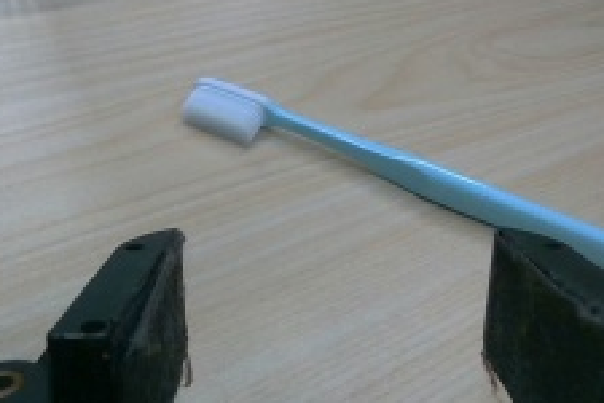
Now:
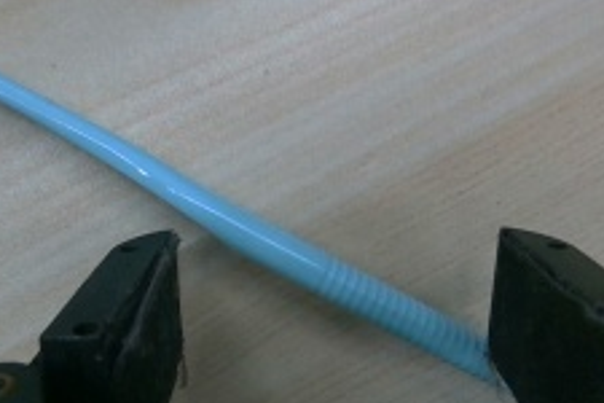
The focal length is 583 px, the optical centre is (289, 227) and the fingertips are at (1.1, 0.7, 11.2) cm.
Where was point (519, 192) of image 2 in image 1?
[572, 194]
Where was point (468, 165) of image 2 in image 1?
[538, 181]
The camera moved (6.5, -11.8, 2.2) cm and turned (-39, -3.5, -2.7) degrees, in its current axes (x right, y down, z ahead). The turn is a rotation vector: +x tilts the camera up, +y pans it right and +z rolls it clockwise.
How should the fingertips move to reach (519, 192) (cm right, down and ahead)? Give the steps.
In image 1: (572, 194)
Lens distortion: small
Without the rotation = (572, 194) rotated by (39, 3.5, 2.7) degrees = (740, -292)
Parallax in y = -292 − 192 = -484 px
Pixels from centre = -292 − 227 = -519 px
Depth = (focal length × move down − pixels from centre × move ahead) / parallax = (583 × (-11.8) − (-519) × 2.2) / (-484) = (-6879.4 − (-1141.8)) / (-484) = -5737.6 / (-484) = 11.9 cm
Right of the camera = (x − centre x) × depth / focal length = (519 − 289) × 11.9 / 583 = 4.7 cm
Down from the camera = (y − centre y) × depth / focal length = (192 − 227) × 11.9 / 583 = -0.7 cm
Offset = (right, down, depth) − fingertips = (4.7, -0.7, 11.9) − (1.1, 0.7, 11.2) = (3.6, -1.4, 0.7) cm
Is that point where the fingertips would close? maybe
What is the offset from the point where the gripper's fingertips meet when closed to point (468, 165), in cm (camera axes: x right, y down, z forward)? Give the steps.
In image 1: (538, 181)
Lens distortion: small
Without the rotation = (538, 181) rotated by (39, 3.5, 2.7) degrees = (700, -317)
Parallax in y = -317 − 165 = -482 px
Pixels from centre = -317 − 227 = -544 px
Depth = (focal length × move down − pixels from centre × move ahead) / parallax = (583 × (-11.8) − (-544) × 2.2) / (-482) = (-6879.4 − (-1196.8)) / (-482) = -5682.6 / (-482) = 11.8 cm
Right of the camera = (x − centre x) × depth / focal length = (468 − 289) × 11.8 / 583 = 3.6 cm
Down from the camera = (y − centre y) × depth / focal length = (165 − 227) × 11.8 / 583 = -1.3 cm
Offset = (right, down, depth) − fingertips = (3.6, -1.3, 11.8) − (1.1, 0.7, 11.2) = (2.5, -2.0, 0.6) cm
Is that point where the fingertips would close? maybe
